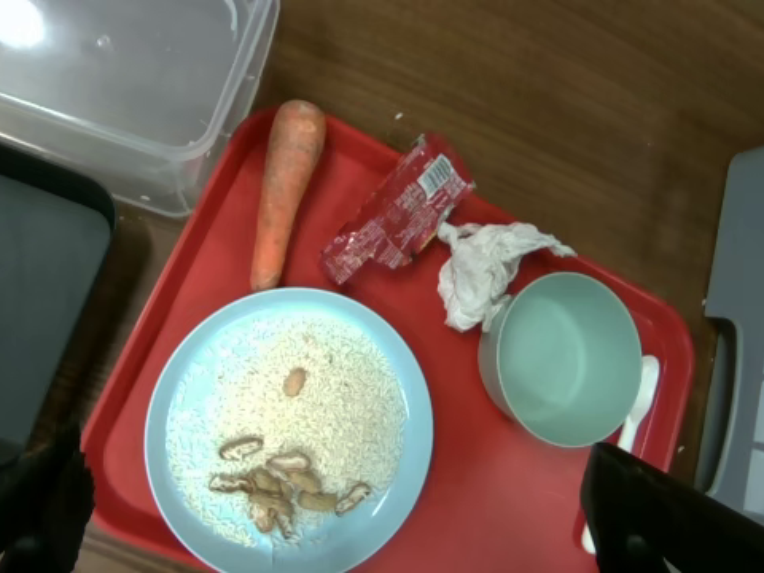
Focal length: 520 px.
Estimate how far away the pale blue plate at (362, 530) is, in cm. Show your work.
Real size ≈ 18.6 cm
Edge pixels: (147, 430), (432, 430)
Size in the image = 432 - 147 = 285 px
Depth = focal length * real size / size in the image = 520 * 18.6 / 285 = 33.9 cm
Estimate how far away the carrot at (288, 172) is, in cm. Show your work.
Real size ≈ 12.5 cm
Edge pixels: (259, 290), (306, 102)
Size in the image = sqrt((306 - 259)^2 + (290 - 102)^2) = 194 px
Depth = focal length * real size / size in the image = 520 * 12.5 / 194 = 33.5 cm
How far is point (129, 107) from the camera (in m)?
0.345
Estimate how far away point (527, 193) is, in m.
0.420
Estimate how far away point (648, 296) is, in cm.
41.7
